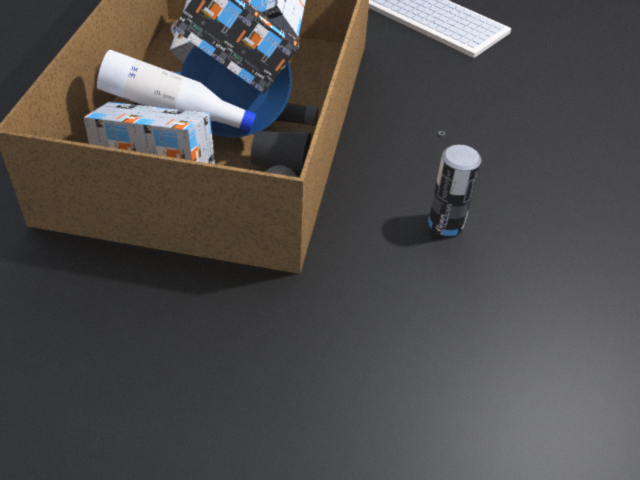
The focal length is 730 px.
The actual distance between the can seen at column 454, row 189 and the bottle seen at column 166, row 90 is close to 44 cm.
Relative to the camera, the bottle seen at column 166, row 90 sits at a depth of 106 cm.
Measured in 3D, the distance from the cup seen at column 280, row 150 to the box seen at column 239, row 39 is 17 cm.
